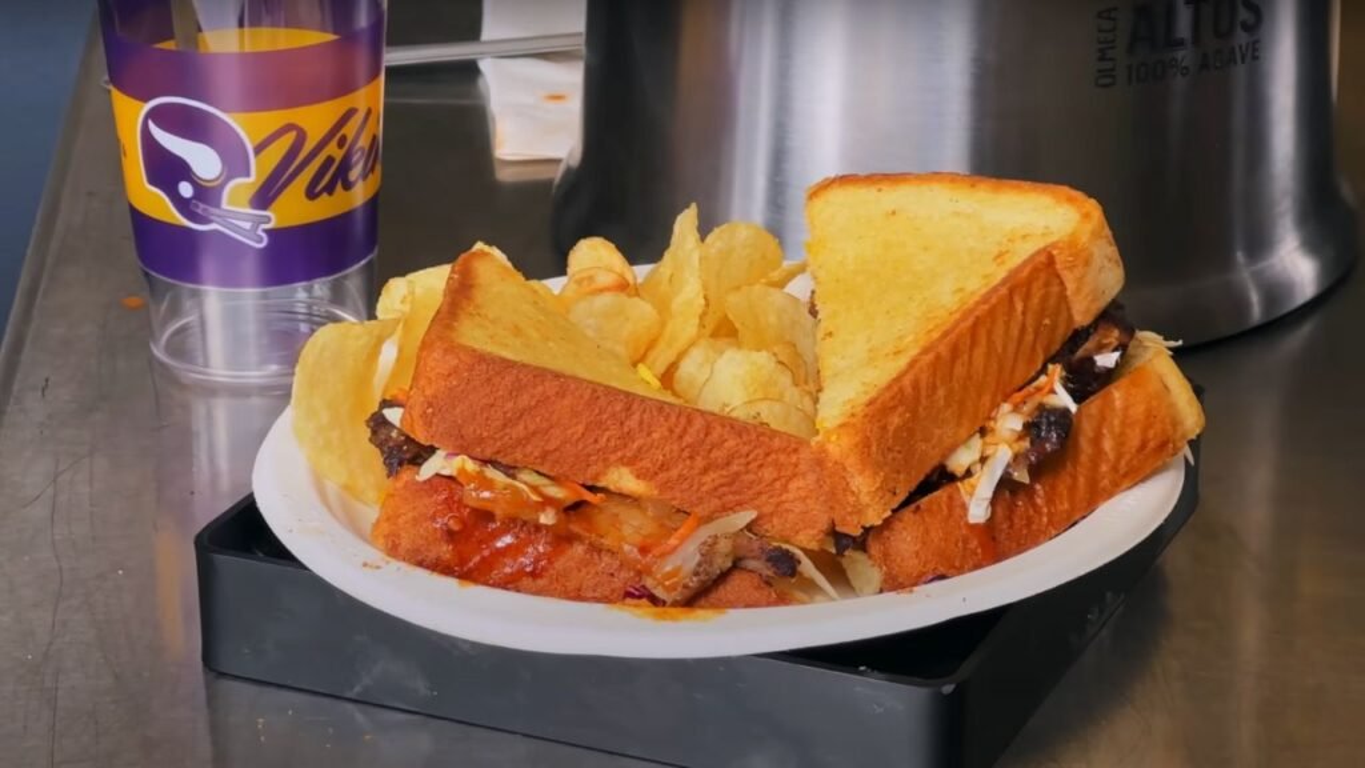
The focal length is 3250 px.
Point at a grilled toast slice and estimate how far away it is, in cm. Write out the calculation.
Position in the image: (600, 414)
Edges: (423, 339), (857, 528)
Apparent size = sqrt((857 - 423)**2 + (528 - 339)**2) = 473 px
Physical size ~ 12.2 cm
Depth = focal length * physical size / apparent size = 3250 * 12.2 / 473 = 83.8 cm
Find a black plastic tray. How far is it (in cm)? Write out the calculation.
Position in the image: (667, 699)
Edges: (209, 644), (1048, 684)
Apparent size = sqrt((1048 - 209)**2 + (684 - 644)**2) = 840 px
Physical size ~ 21.6 cm
Depth = focal length * physical size / apparent size = 3250 * 21.6 / 840 = 83.6 cm
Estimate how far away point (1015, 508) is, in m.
0.857
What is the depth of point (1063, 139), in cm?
107.2
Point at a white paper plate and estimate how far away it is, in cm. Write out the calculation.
Position in the image: (627, 632)
Edges: (272, 530), (1145, 536)
Apparent size = sqrt((1145 - 272)**2 + (536 - 530)**2) = 873 px
Physical size ~ 21.7 cm
Depth = focal length * physical size / apparent size = 3250 * 21.7 / 873 = 80.8 cm
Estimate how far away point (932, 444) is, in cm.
85.0
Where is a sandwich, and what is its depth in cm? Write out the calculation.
Position in the image: (760, 496)
Edges: (296, 422), (1163, 346)
Apparent size = sqrt((1163 - 296)**2 + (422 - 346)**2) = 870 px
Physical size ~ 22.8 cm
Depth = focal length * physical size / apparent size = 3250 * 22.8 / 870 = 85.2 cm
